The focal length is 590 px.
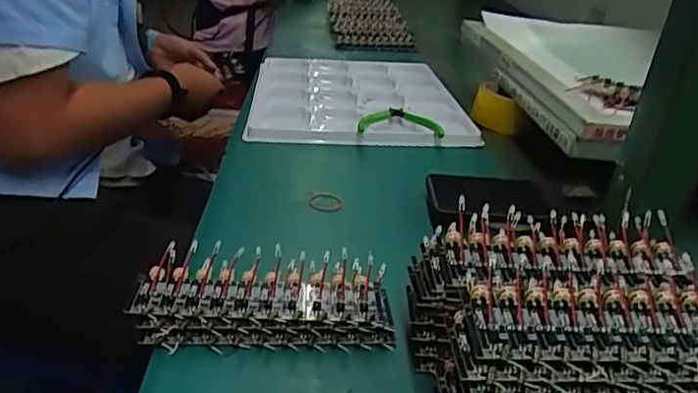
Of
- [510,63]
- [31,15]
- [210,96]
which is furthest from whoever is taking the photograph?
[210,96]

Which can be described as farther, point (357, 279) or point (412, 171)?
point (412, 171)

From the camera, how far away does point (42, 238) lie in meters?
0.665

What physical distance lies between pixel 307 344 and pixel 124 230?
1.253 feet

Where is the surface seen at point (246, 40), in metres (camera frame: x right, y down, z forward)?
(-0.307, -0.466, 1.754)

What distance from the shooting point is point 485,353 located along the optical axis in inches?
11.62

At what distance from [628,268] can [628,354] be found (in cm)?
8.2

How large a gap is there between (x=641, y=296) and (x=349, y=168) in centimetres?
39.5

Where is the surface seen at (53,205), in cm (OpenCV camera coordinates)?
(-33.0, 1.0, 65.2)

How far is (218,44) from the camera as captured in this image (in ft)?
5.862

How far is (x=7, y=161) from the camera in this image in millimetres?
660

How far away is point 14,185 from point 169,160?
1.079 feet

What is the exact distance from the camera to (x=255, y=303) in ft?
1.259

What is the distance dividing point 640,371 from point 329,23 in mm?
1204

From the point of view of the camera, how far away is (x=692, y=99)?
383 millimetres

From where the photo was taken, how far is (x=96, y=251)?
0.663m

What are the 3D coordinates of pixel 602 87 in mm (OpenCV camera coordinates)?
(327, -141, 760)

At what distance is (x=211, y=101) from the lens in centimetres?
97.2

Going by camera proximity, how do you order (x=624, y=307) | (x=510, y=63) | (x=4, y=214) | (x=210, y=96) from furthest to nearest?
(x=210, y=96), (x=510, y=63), (x=4, y=214), (x=624, y=307)

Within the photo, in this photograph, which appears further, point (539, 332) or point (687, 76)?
point (687, 76)

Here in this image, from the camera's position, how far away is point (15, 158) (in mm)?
664

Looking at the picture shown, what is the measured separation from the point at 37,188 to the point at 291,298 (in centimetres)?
42.1

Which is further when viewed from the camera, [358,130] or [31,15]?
[358,130]
